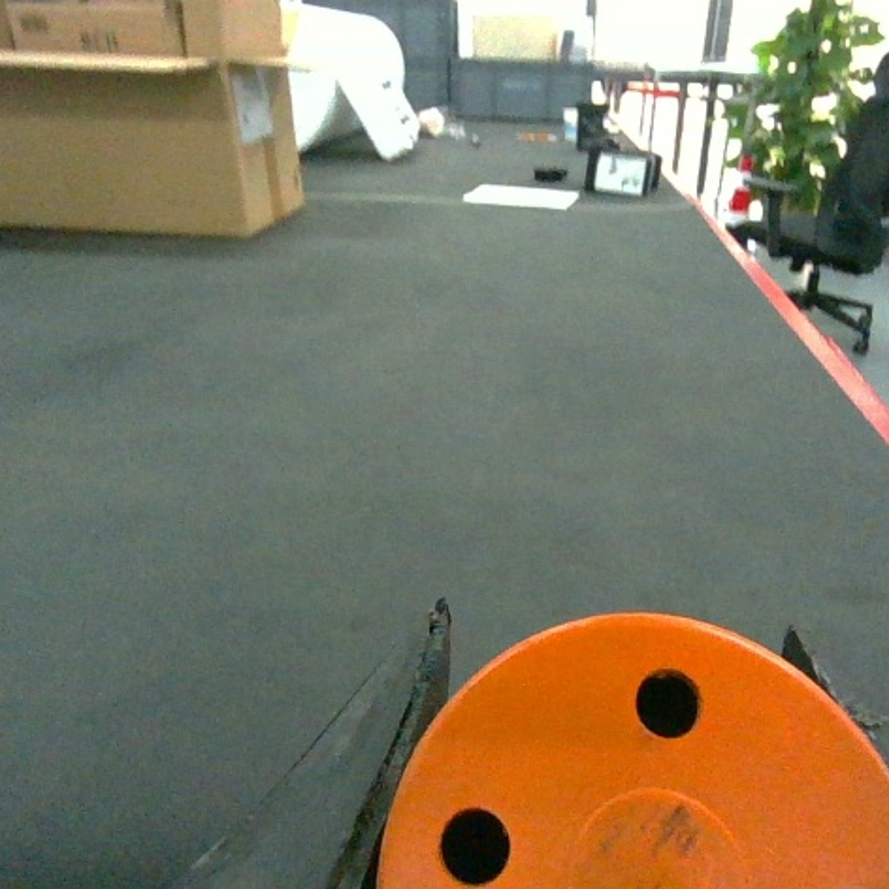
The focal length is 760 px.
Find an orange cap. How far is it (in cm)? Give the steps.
Pixel: (654, 773)
Edge pixels: (411, 758), (882, 758)
Size in the image = 882 - 411 = 471 px
True size ~ 4.1 cm
Depth = focal length * true size / size in the image = 760 * 4.1 / 471 = 6.6 cm
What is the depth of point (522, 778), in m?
0.067
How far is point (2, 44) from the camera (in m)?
1.122
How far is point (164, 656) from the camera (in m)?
0.406
